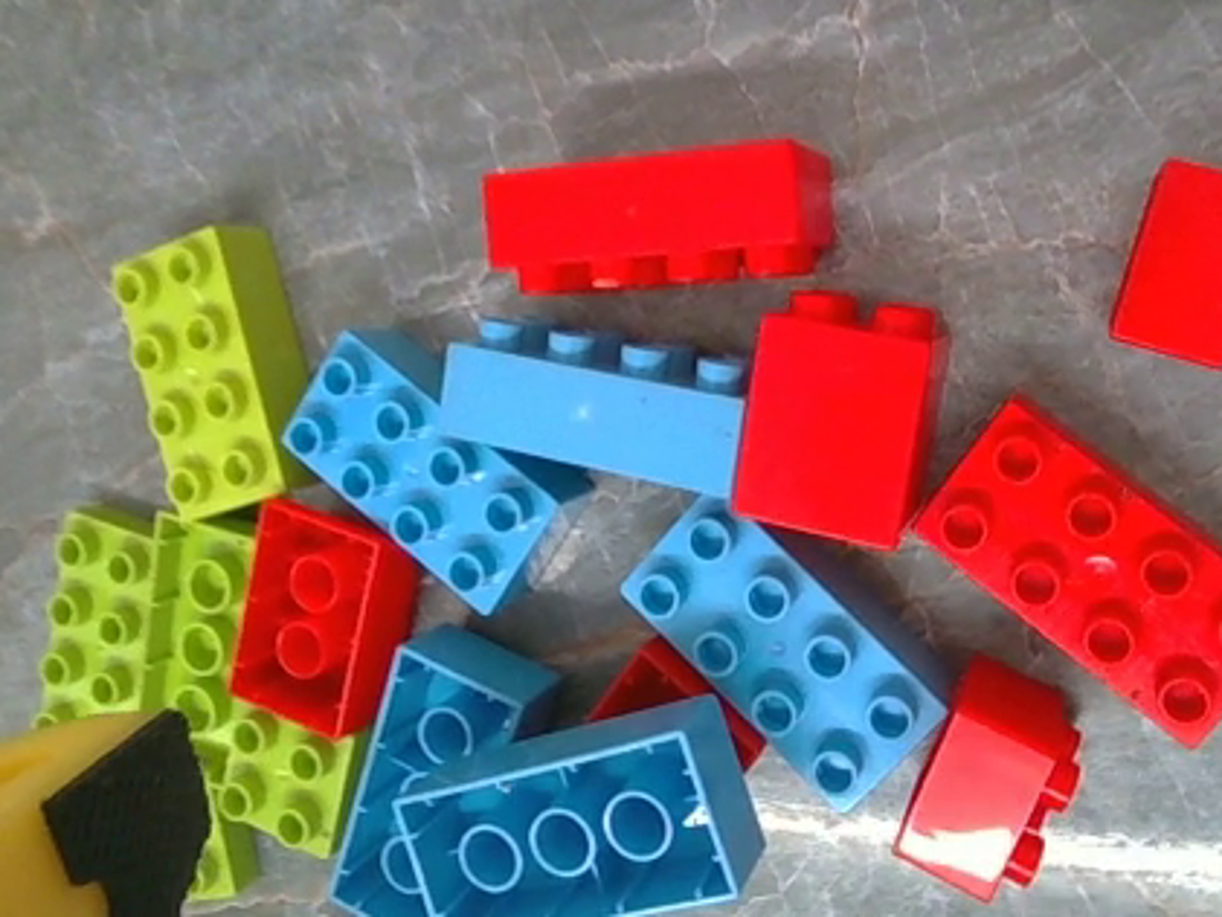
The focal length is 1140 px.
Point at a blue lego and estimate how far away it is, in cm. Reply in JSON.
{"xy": [825, 668], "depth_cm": 22.1}
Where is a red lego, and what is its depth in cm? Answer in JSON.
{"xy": [1049, 529], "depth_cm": 20.7}
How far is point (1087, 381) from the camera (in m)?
0.223
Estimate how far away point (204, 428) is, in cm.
26.3
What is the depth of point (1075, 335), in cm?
22.3
